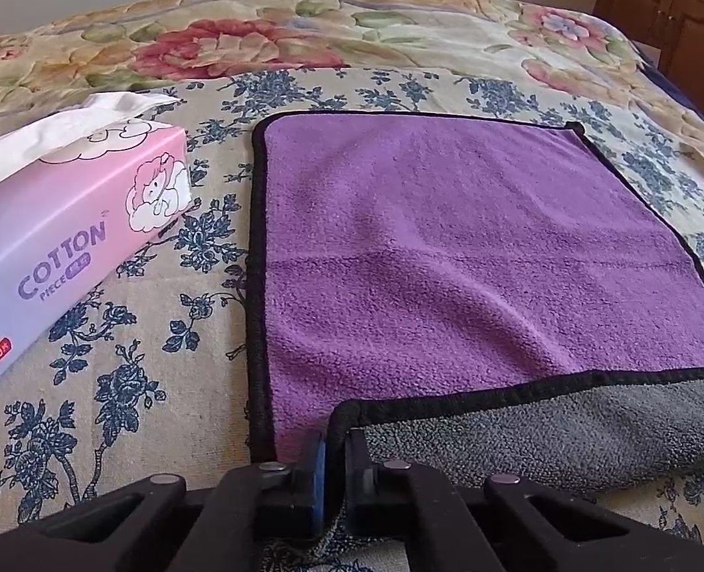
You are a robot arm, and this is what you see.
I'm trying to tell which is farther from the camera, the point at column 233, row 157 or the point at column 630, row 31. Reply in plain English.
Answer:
The more distant is the point at column 630, row 31.
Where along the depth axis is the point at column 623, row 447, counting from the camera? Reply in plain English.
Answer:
Its depth is about 16.5 cm.
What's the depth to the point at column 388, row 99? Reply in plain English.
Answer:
About 42.9 cm from the camera.
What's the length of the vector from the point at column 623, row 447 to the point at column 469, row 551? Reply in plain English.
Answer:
Just about 13.5 cm.
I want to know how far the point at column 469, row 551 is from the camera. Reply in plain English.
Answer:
Its depth is about 6.5 cm.
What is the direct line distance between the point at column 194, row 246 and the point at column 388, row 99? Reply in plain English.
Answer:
It comes to 25.8 cm.
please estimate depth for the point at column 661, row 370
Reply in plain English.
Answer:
Maybe 20.7 cm.
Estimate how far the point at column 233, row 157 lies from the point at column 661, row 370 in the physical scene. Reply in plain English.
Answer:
They're about 29.2 cm apart.
